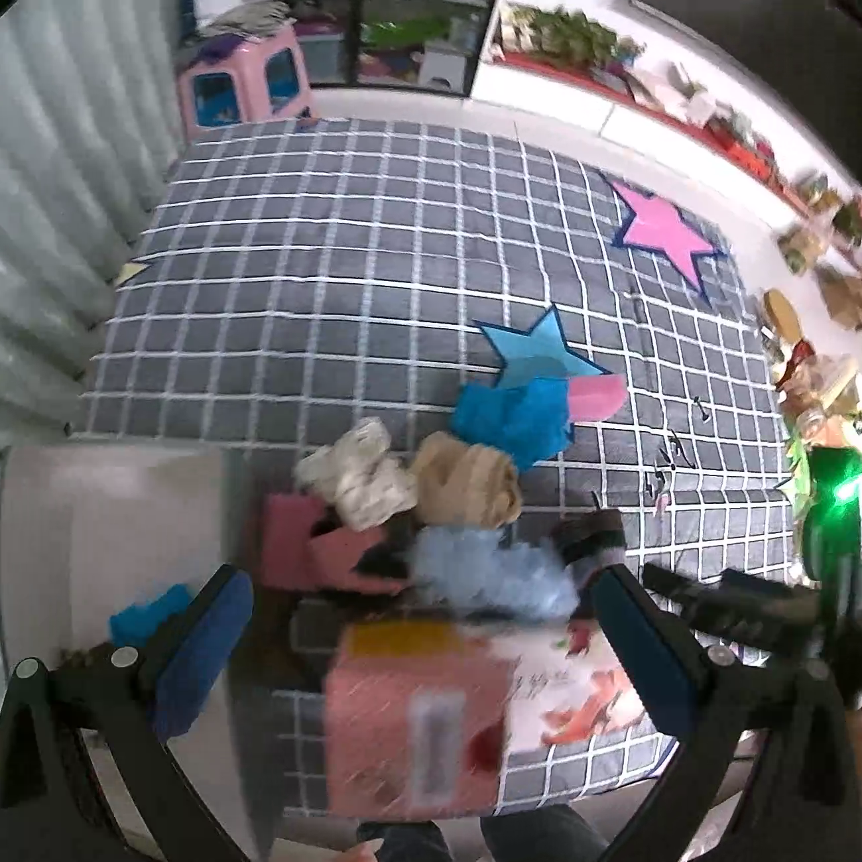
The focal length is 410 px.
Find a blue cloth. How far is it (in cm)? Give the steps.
Location: (526, 420)
Endpoints: (451, 427), (569, 422)
Size in the image = sqrt((569 - 451)^2 + (427 - 422)^2) = 118 px
True size: about 8.5 cm
Depth = focal length * true size / size in the image = 410 * 8.5 / 118 = 29.5 cm
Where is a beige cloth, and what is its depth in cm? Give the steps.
Location: (467, 486)
Endpoints: (463, 524), (468, 446)
Size in the image = sqrt((468 - 463)^2 + (524 - 446)^2) = 78 px
True size: about 5.2 cm
Depth = focal length * true size / size in the image = 410 * 5.2 / 78 = 27.3 cm
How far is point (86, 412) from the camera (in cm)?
28.0
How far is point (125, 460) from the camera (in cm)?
23.4
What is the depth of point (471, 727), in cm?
14.3
